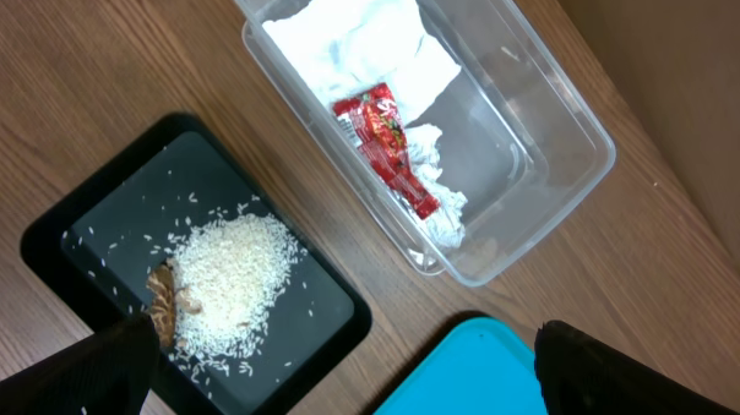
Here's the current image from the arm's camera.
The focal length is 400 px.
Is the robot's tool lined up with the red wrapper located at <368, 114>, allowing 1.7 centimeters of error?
nope
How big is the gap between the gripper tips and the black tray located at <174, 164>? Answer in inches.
Around 13 inches, I'd say.
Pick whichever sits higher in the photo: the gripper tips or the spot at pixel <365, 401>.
In the photo, the gripper tips appear higher than the spot at pixel <365, 401>.
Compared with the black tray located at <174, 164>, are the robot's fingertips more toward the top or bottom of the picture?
The robot's fingertips are closer to the bottom edge than the black tray located at <174, 164>.
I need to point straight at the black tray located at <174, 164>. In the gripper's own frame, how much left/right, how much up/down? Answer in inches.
You'd move 7 inches to the left and 3 inches down.
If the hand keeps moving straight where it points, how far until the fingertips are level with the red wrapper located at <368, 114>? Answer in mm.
Approximately 301 millimeters.
